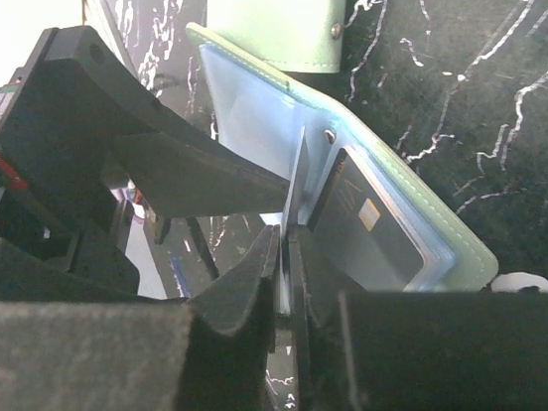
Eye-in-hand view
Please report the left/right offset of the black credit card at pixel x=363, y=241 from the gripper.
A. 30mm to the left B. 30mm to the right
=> B. 30mm to the right
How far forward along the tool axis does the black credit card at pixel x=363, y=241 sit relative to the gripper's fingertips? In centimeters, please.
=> 0.5cm.
